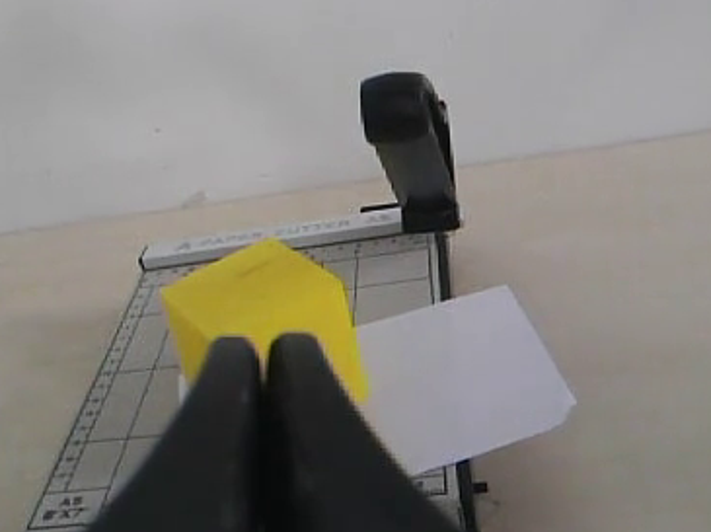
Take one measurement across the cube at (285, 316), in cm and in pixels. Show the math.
Real span ≈ 8.1 cm
Edges: (165, 302), (352, 325)
Span in pixels = √((352 − 165)² + (325 − 302)²) = 188 px
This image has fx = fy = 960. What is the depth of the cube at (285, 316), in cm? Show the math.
Distance from the camera = focal length × real span / span in pixels = 960 × 8.1 / 188 = 41.4 cm
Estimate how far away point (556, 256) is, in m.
0.561
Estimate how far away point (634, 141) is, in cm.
67.3
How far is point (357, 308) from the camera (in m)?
0.493
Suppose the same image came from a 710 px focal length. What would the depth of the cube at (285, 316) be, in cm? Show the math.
Distance from the camera = focal length × real span / span in pixels = 710 × 8.1 / 188 = 30.6 cm
